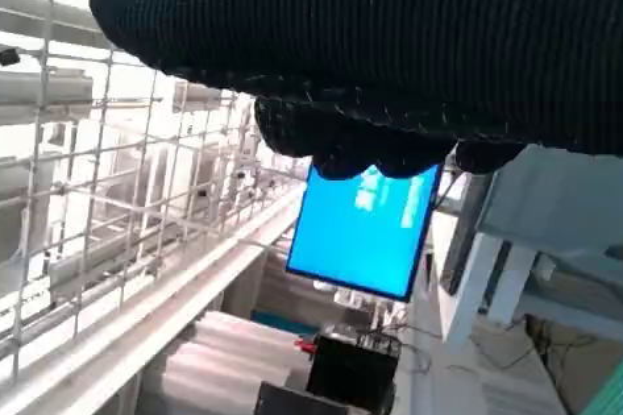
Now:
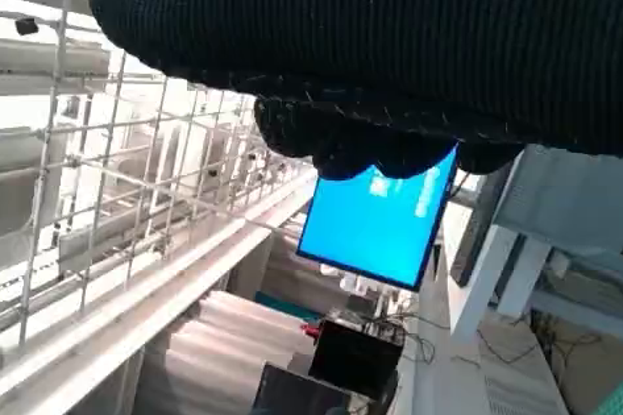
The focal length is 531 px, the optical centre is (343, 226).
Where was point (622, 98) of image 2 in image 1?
on the gripper
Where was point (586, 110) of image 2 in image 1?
on the gripper
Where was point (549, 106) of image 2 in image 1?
on the gripper
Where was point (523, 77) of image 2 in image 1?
on the gripper
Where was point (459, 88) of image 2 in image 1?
on the gripper
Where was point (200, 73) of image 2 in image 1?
on the gripper
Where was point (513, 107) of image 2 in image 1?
on the gripper
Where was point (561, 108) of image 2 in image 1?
on the gripper
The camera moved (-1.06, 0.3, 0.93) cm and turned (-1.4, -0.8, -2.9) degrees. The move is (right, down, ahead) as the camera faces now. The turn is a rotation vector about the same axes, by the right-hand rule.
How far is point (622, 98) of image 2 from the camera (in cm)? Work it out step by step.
Same point in image 1: it moves with the camera, so can't triangulate
Depth ~ 5.8 cm
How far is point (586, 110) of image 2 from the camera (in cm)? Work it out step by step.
Same point in image 1: it moves with the camera, so can't triangulate
Depth ~ 6.0 cm
